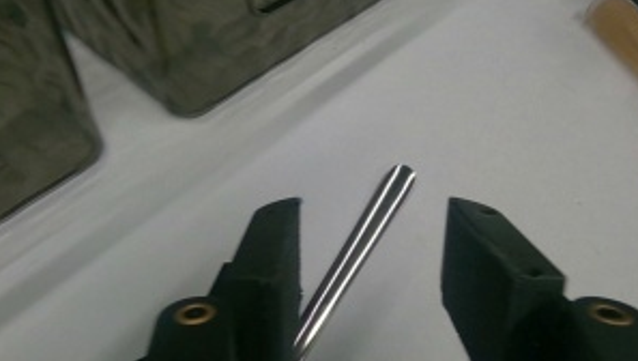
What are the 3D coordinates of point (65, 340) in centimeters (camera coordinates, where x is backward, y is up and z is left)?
(-13.3, -4.6, 7.3)

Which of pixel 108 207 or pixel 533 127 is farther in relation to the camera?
pixel 533 127

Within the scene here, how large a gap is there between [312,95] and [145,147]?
0.072m

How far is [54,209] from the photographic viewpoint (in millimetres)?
157

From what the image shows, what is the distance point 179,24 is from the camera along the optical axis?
0.156m

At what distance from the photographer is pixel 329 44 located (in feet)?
0.742

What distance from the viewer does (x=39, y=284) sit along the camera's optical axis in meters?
0.141

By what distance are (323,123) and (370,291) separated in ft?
0.246

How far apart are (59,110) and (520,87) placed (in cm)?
19.6

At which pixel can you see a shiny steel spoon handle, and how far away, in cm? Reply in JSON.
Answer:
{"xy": [355, 239], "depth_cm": 16.4}

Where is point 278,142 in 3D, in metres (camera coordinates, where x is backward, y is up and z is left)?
(-0.186, 0.015, 0.016)

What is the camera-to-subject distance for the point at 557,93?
22.6cm

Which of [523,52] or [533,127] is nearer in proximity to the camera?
[533,127]

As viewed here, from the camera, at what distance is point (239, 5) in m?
0.168

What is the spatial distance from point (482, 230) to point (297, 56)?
6.05 inches

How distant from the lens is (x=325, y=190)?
17.5cm

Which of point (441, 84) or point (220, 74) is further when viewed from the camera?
point (441, 84)

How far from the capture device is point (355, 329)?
0.144m
